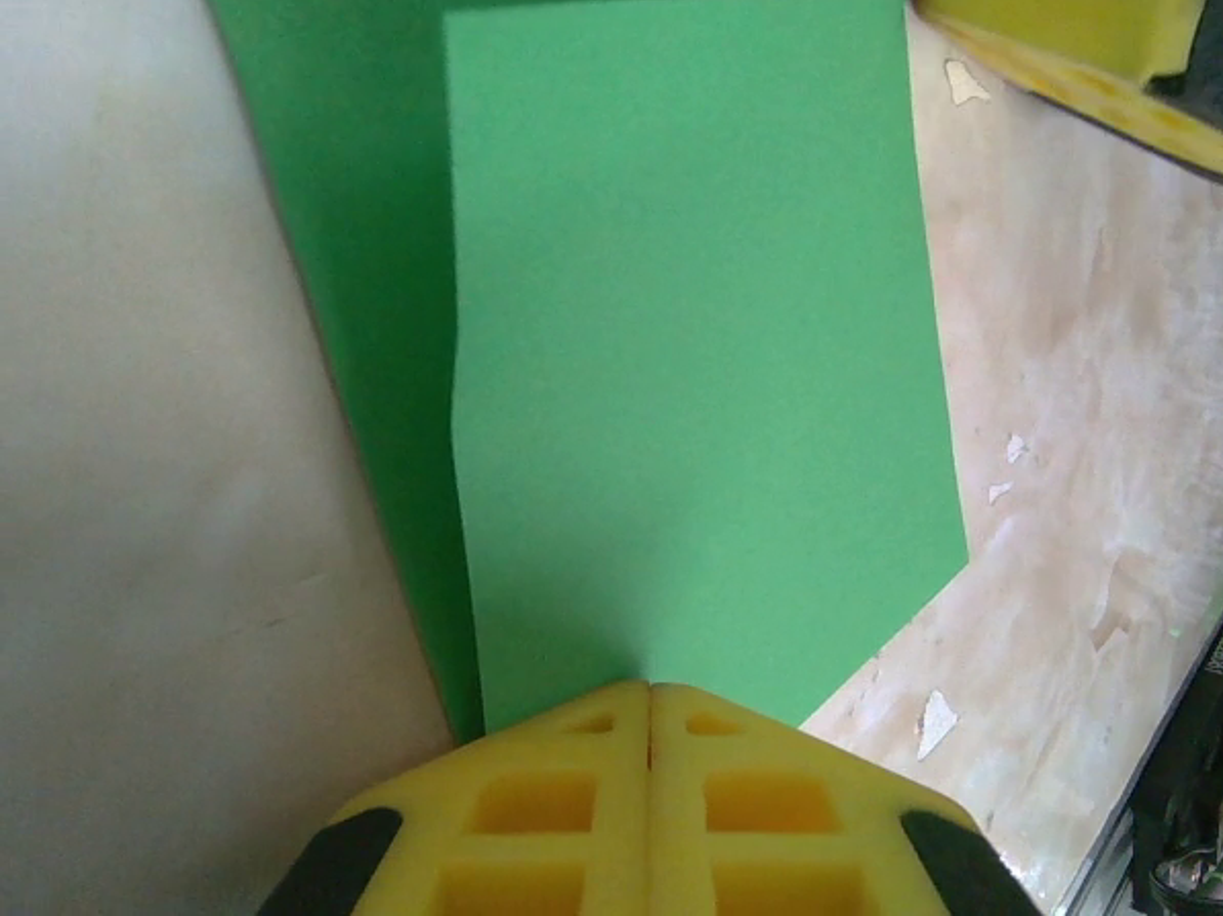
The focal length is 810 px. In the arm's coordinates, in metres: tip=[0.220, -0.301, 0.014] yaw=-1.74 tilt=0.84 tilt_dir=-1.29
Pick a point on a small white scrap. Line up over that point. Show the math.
Small white scrap: at (939, 720)
Where the gripper would land: (628, 715)
Offset right in the picture ≈ 0.082 m
Offset up in the picture ≈ -0.029 m
Picture right, in the arm's axes = (cos(yaw), sin(yaw)) = (cos(-1.74), sin(-1.74)) = (-0.168, -0.986)
Picture up, in the arm's axes = (-sin(yaw), cos(yaw)) = (0.986, -0.168)
Move = offset right * picture right + offset up * picture up = 0.082 * (-0.168, -0.986) + (-0.029) * (0.986, -0.168) = (-0.042, -0.076) m
Goal = tip + move = (0.220, -0.301) + (-0.042, -0.076) = (0.178, -0.377) m
Length of the move = sqrt((-0.042)^2 + (-0.076)^2) = 0.087 m
Lined up before moving (within 0.02 m)? 0.087 >= 0.02, so no
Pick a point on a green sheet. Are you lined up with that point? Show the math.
Green sheet: at (625, 136)
Where the gripper would land: (628, 715)
Offset right in the picture ≈ -0.002 m
Offset up in the picture ≈ 0.067 m
Picture right, in the arm's axes = (cos(yaw), sin(yaw)) = (cos(-1.74), sin(-1.74)) = (-0.168, -0.986)
Picture up, in the arm's axes = (-sin(yaw), cos(yaw)) = (0.986, -0.168)
Move = offset right * picture right + offset up * picture up = -0.002 * (-0.168, -0.986) + 0.067 * (0.986, -0.168) = (0.066, -0.009) m
Goal = tip + move = (0.220, -0.301) + (0.066, -0.009) = (0.286, -0.310) m
Length of the move = sqrt(0.066^2 + (-0.009)^2) = 0.067 m
Lined up (within 0.02 m)? 0.067 >= 0.02, so no
